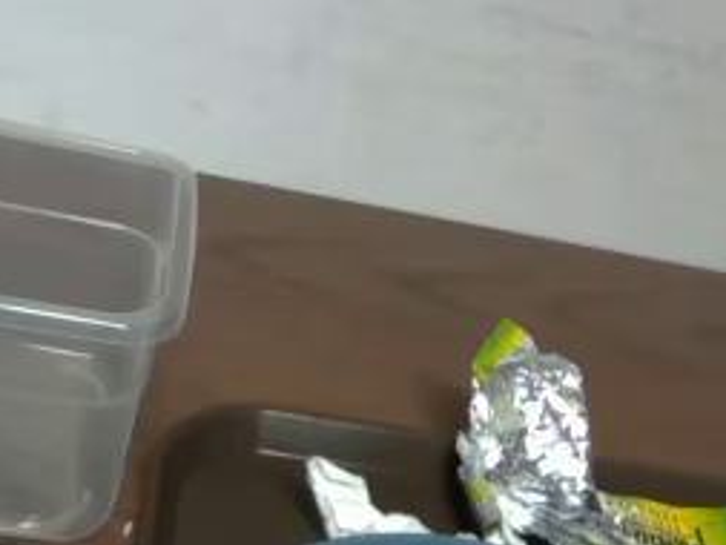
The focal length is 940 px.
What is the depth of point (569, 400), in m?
0.376
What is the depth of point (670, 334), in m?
0.578
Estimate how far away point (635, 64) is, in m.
0.596
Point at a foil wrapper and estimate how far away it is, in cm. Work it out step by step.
Position in the image: (529, 474)
Edges: (462, 469), (589, 431)
Span in the image = √((589 − 462)² + (469 − 431)²) = 133 px
Real span ≈ 5.3 cm
Distance = focal length × real span ÷ span in the image = 940 × 5.3 ÷ 133 = 37.5 cm
